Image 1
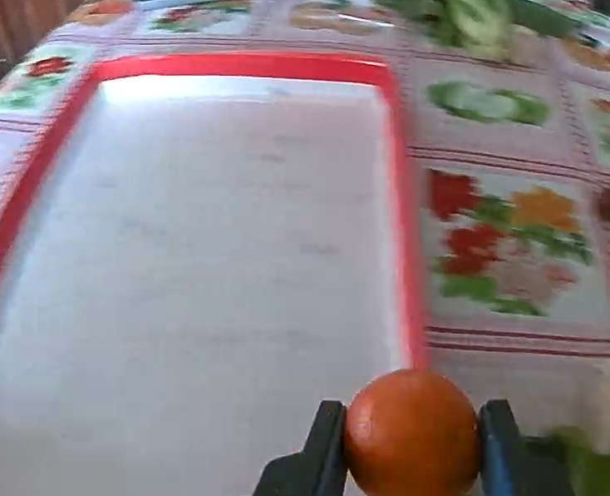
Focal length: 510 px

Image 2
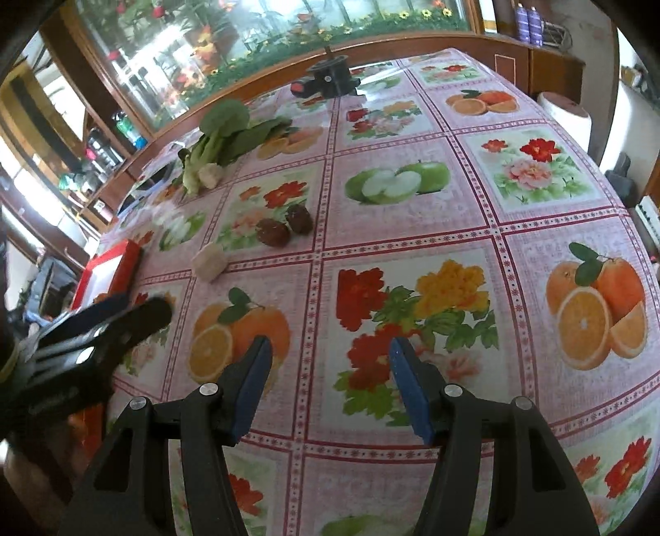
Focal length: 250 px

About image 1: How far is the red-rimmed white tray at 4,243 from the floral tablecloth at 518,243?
0.266 m
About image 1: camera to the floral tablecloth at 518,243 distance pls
0.244 m
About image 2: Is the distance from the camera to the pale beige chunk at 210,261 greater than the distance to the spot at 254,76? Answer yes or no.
No
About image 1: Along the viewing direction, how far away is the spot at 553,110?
0.320 m
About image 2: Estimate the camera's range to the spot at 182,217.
0.276 m
